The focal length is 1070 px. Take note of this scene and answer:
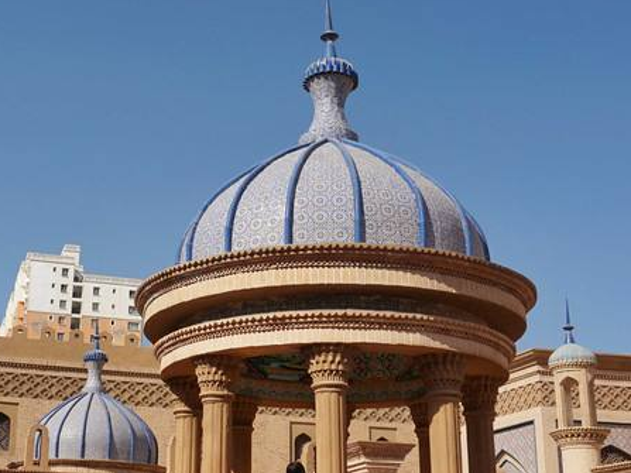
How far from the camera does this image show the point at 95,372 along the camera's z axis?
94.0 ft

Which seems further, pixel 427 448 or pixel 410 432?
pixel 410 432

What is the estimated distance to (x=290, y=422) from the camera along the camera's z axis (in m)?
36.5

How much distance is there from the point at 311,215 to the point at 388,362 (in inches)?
110

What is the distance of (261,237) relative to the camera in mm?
13112

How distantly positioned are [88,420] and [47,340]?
9853mm

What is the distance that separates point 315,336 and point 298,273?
739 millimetres

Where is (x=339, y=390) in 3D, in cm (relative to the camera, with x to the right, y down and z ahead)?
(26, 171, 1205)

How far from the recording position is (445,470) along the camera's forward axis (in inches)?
483

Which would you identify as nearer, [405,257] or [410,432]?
[405,257]

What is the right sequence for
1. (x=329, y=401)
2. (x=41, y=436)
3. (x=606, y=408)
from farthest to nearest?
(x=606, y=408), (x=41, y=436), (x=329, y=401)

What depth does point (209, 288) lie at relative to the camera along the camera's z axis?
12.6 m

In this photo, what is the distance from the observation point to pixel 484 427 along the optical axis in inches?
547

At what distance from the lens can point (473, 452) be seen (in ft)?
46.0

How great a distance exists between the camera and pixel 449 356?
1245 centimetres

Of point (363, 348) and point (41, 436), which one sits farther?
point (41, 436)

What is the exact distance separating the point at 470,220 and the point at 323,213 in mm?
2303

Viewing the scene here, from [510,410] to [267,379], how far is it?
21.7 metres

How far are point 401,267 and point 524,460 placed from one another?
23685mm

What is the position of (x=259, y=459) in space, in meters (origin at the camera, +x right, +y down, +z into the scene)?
(-1.87, 7.36, 35.39)

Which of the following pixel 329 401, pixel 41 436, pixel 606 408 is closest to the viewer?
pixel 329 401

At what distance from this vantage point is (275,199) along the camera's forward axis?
13.4 meters

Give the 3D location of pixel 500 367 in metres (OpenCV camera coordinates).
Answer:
(2.24, 1.61, 13.49)
